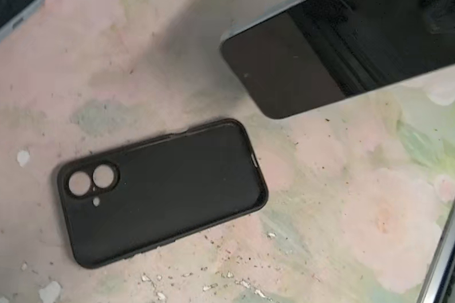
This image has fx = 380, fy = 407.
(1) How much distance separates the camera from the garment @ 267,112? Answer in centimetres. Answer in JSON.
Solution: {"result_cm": null}
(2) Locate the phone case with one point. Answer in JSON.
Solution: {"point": [164, 189]}
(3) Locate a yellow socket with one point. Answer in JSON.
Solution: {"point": null}
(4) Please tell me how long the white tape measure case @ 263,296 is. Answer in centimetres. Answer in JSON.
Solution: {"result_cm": null}
